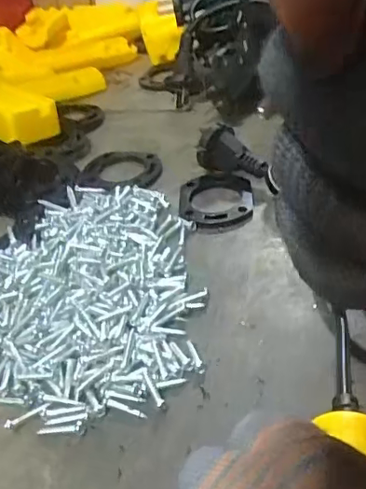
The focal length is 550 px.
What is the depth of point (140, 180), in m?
0.41
